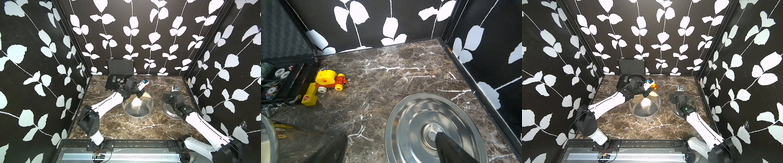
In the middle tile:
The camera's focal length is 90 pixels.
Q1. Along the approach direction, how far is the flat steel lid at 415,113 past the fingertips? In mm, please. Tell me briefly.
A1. 154 millimetres ahead.

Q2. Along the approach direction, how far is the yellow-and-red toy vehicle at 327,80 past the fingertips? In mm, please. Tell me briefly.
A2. 230 millimetres ahead.

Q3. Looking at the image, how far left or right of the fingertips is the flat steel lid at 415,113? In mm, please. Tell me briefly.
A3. Roughly 79 millimetres right.

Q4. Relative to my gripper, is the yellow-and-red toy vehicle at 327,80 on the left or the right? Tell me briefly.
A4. Left.

